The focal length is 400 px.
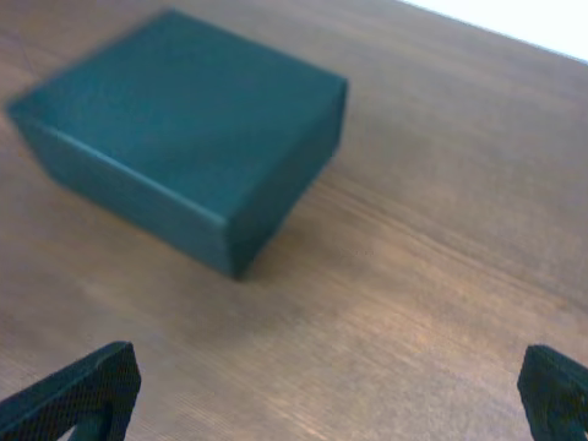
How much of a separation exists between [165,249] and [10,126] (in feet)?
0.747

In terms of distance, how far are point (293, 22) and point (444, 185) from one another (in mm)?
330

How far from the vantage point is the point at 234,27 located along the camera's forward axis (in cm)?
54.2

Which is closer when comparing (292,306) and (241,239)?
(241,239)

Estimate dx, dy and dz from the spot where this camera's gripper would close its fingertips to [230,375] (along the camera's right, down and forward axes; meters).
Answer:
(-0.052, 0.074, 0.189)

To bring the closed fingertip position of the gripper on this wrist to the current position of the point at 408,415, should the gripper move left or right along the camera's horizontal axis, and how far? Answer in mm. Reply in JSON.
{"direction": "right", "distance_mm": 71}

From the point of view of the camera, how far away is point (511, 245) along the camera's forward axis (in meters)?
0.348

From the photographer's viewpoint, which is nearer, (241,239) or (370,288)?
(241,239)

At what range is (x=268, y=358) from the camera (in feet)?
0.951

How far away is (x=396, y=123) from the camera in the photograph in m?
0.440

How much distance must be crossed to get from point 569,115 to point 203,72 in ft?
1.410

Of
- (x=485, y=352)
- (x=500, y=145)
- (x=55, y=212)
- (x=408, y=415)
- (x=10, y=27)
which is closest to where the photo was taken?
(x=408, y=415)

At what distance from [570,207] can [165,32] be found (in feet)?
1.405

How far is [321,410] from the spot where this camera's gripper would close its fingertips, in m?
0.200

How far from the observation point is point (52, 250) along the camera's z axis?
13.38 inches

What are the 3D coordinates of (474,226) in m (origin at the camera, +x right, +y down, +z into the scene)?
(0.170, 0.005, 0.360)

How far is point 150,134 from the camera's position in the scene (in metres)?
0.300

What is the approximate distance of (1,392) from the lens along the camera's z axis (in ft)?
0.912

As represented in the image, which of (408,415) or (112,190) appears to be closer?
(408,415)

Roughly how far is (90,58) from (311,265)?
0.846 feet

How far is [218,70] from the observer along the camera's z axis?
34.7 cm

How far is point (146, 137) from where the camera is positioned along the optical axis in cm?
29.8

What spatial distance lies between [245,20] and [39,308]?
437 millimetres

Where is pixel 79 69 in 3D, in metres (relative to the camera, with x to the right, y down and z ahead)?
(-0.177, -0.125, 0.342)

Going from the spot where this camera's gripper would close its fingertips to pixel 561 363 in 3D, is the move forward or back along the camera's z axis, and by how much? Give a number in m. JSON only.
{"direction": "back", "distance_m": 0.018}

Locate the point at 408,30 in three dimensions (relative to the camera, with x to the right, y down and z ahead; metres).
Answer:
(0.165, -0.274, 0.556)

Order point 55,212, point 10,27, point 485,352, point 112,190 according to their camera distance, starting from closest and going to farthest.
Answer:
point 485,352, point 112,190, point 55,212, point 10,27
